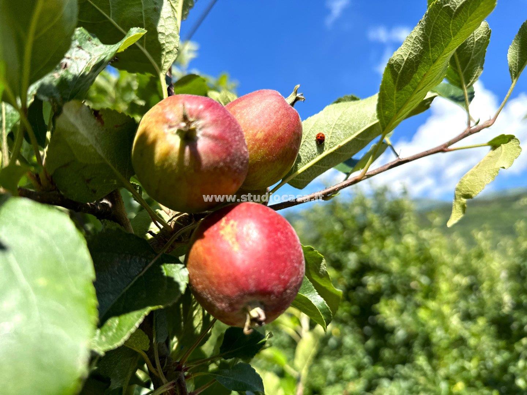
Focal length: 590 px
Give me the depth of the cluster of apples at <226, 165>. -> 10.6 inches
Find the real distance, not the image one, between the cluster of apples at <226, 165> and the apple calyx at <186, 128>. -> 1.0 inches
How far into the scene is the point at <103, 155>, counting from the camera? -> 11.0 inches
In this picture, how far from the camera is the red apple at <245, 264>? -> 10.1 inches
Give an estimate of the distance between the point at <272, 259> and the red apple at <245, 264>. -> 0.5 inches
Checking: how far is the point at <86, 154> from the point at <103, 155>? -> 0.4 inches
